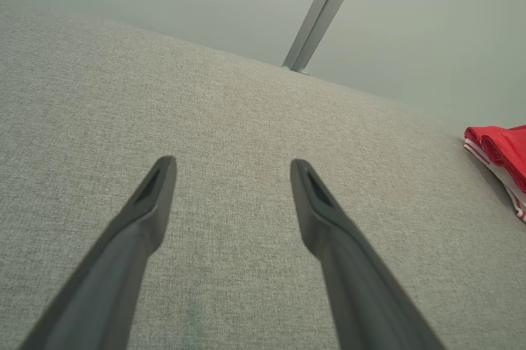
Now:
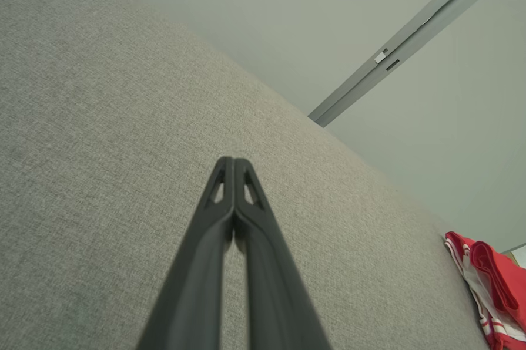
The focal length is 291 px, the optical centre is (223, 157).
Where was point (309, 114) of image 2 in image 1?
[284, 60]
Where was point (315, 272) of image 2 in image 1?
hidden
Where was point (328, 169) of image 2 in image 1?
[306, 115]
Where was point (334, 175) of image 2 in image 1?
[315, 119]
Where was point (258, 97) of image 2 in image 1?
[210, 67]
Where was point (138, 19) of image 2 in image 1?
[50, 34]
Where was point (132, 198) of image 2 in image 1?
[81, 236]
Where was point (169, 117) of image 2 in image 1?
[106, 129]
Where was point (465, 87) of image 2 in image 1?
out of view
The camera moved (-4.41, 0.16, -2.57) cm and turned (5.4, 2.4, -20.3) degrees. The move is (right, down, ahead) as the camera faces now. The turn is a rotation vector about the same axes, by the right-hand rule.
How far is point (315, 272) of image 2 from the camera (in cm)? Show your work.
Same point in image 1: hidden, so can't triangulate
Depth by eye ≈ 24.0 cm
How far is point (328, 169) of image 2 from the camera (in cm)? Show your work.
Same point in image 1: (306, 115)
Lens distortion: small
Without the rotation = (306, 115) rotated by (-5.4, -2.4, 20.3) degrees = (297, 171)
Disparity in x = 297 - 328 = -31 px
Pixels from centre = 297 - 223 = 74 px
Depth = (focal length * move right - pixels from centre * move ahead) / disparity = (291 * (-4.41) - 74 * (-2.57)) / (-31) = (-1283.31 - (-190.18)) / (-31) = -1093.13 / (-31) = 35.3 cm
